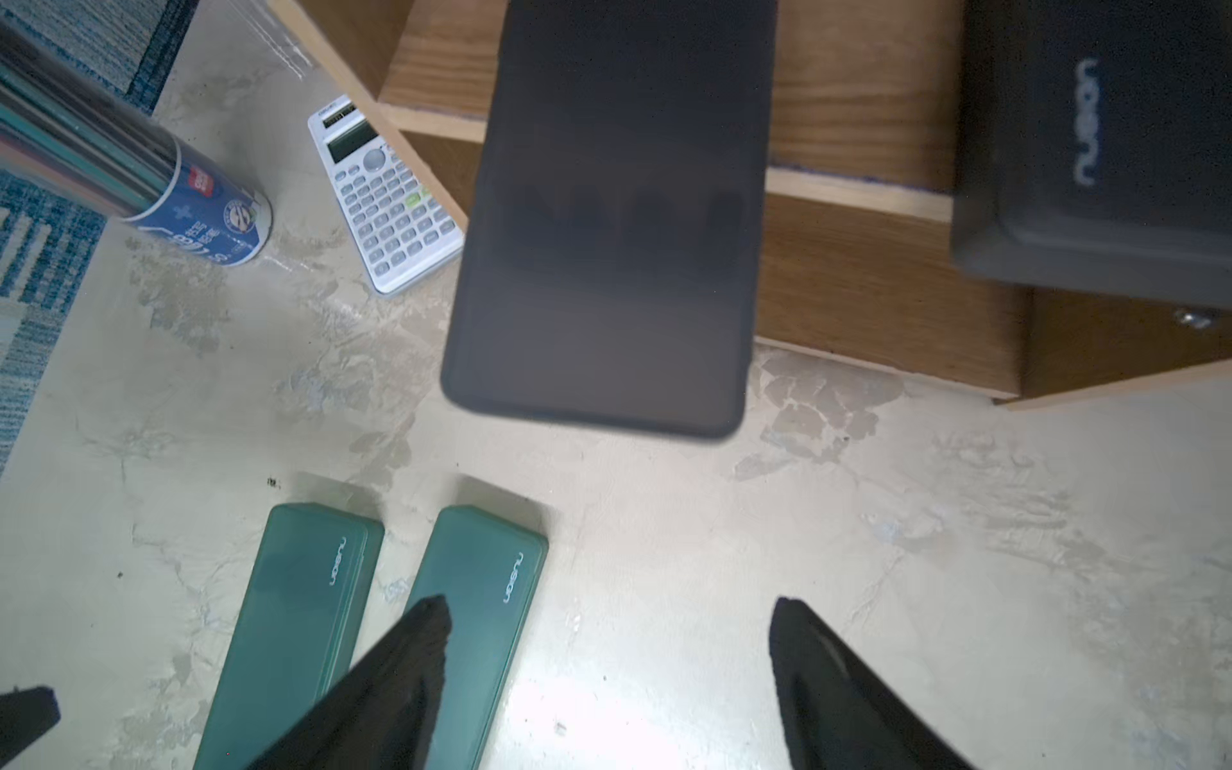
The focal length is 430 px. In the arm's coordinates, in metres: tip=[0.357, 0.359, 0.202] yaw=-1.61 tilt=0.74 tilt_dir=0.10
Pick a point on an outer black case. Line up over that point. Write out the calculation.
Outer black case: at (1093, 185)
Where the gripper would land: (648, 551)
Offset right in the image ≈ 0.099 m
Offset up in the image ≈ 0.083 m
Image right, in the arm's axes = (cos(yaw), sin(yaw)) = (cos(-1.61), sin(-1.61)) = (-0.039, -0.999)
Image up, in the arm's axes = (-sin(yaw), cos(yaw)) = (0.999, -0.039)
Move = offset right * image right + offset up * image up = 0.099 * (-0.039, -0.999) + 0.083 * (0.999, -0.039) = (0.079, -0.102) m
Goal = tip + move = (0.357, 0.359) + (0.079, -0.102) = (0.436, 0.257) m
Length of the move = sqrt(0.079^2 + (-0.102)^2) = 0.129 m
Lined up already (within 0.02 m)? 0.129 >= 0.02, so no
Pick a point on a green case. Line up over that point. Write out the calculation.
Green case: at (305, 597)
Where the gripper would land: (648, 551)
Offset right in the image ≈ -0.217 m
Offset up in the image ≈ -0.028 m
Image right, in the arm's axes = (cos(yaw), sin(yaw)) = (cos(-1.61), sin(-1.61)) = (-0.039, -0.999)
Image up, in the arm's axes = (-sin(yaw), cos(yaw)) = (0.999, -0.039)
Move = offset right * image right + offset up * image up = -0.217 * (-0.039, -0.999) + (-0.028) * (0.999, -0.039) = (-0.020, 0.218) m
Goal = tip + move = (0.357, 0.359) + (-0.020, 0.218) = (0.337, 0.577) m
Length of the move = sqrt((-0.020)^2 + 0.218^2) = 0.219 m
Lined up already (within 0.02 m)? 0.219 >= 0.02, so no
